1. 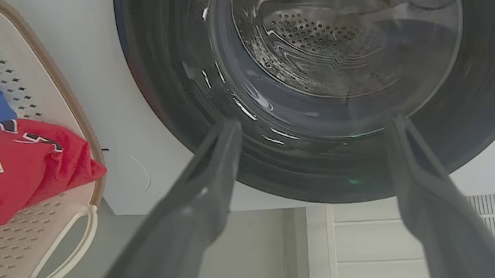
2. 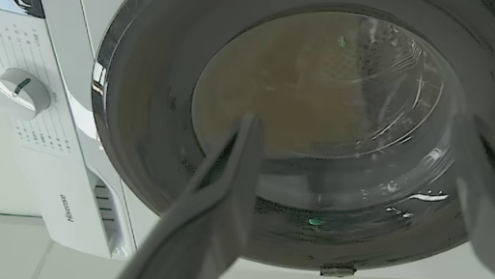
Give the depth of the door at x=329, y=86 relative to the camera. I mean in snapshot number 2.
~53.8 centimetres
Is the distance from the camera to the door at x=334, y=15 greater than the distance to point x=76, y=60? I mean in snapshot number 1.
no
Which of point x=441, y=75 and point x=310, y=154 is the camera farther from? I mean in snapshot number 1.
point x=310, y=154
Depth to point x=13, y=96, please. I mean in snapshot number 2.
~54.5 centimetres
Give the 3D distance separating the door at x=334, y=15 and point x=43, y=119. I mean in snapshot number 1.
~39.5 centimetres
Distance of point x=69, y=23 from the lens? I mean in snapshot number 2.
~48.2 centimetres
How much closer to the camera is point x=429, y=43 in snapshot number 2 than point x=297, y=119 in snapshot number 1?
11.9 centimetres
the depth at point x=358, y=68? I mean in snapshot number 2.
~51.7 centimetres
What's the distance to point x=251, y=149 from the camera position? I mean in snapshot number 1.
~53.0 centimetres
